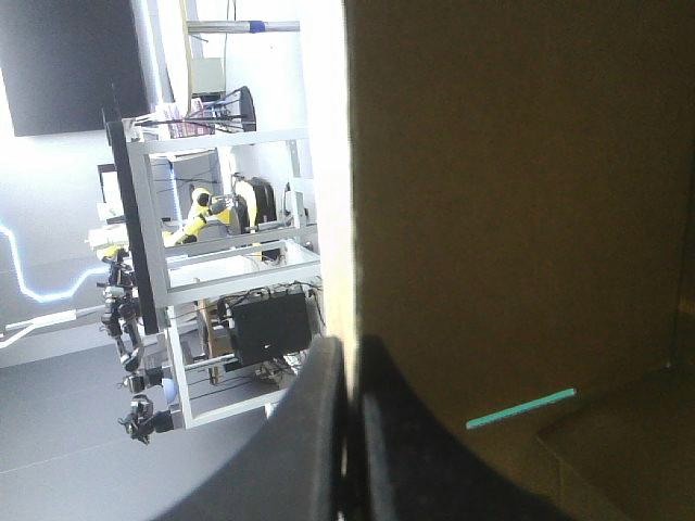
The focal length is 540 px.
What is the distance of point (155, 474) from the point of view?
358.0cm

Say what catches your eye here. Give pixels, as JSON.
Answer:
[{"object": "board", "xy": [335, 195]}, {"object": "brown wall", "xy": [510, 217]}]

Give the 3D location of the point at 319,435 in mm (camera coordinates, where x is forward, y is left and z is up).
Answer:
(78, 3, -29)

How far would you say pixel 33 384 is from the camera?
456.9 cm

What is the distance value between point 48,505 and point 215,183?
3653 millimetres

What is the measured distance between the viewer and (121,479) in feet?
11.561

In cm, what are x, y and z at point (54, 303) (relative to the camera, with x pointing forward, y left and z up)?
(481.6, 256.3, -62.0)

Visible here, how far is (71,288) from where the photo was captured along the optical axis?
4846mm

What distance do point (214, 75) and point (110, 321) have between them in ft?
12.140

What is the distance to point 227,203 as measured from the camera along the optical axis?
5.737m

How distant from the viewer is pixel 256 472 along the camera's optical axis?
0.227 feet

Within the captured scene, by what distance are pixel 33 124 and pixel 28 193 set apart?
58.5 cm

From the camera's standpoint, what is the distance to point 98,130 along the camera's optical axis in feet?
15.593

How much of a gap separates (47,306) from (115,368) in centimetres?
81.2

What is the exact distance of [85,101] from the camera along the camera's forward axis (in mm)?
4686
